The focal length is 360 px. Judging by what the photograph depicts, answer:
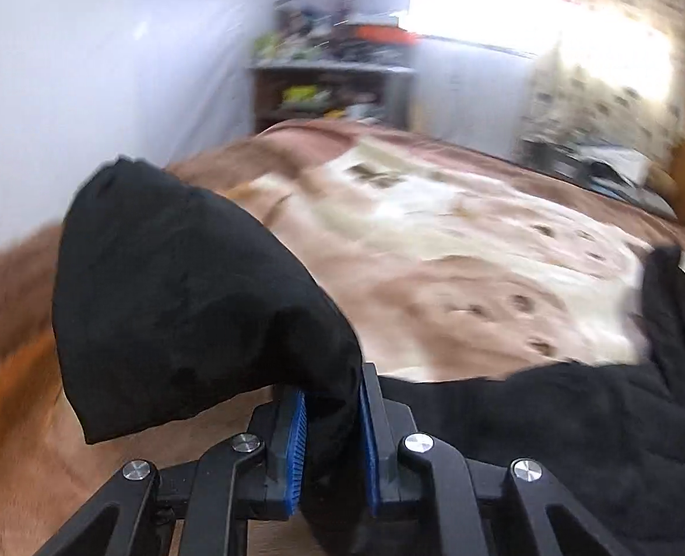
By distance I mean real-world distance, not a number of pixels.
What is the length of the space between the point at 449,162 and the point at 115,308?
91.2 centimetres

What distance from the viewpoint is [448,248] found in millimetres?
503

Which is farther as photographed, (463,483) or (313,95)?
(313,95)

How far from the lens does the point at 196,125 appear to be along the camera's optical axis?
4.445 ft

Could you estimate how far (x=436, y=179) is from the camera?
2.493ft

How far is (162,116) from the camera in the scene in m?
1.172

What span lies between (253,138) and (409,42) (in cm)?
128.5

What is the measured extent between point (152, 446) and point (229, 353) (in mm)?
187

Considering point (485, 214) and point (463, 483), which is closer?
point (463, 483)

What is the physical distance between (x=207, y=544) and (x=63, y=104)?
124.9 centimetres

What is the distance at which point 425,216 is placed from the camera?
1.938ft

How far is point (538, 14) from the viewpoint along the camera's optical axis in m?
1.248

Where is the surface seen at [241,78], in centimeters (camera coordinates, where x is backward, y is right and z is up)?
(-151.1, -49.0, 97.4)

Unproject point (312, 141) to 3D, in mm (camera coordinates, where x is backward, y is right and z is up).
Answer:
(-793, -68, 318)

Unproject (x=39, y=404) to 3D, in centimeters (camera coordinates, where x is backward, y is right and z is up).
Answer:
(-20.3, -24.9, -10.5)

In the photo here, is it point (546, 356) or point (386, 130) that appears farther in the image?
point (386, 130)

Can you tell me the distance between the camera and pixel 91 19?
0.700m

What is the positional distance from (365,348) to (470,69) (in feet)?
5.900

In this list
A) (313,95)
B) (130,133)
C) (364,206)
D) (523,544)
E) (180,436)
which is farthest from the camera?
(313,95)

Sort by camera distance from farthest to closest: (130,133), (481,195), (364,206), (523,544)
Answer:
(130,133)
(481,195)
(364,206)
(523,544)

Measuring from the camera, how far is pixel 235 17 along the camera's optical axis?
129.7 centimetres

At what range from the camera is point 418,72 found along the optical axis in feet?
5.443

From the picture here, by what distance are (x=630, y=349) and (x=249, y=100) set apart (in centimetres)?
183.0
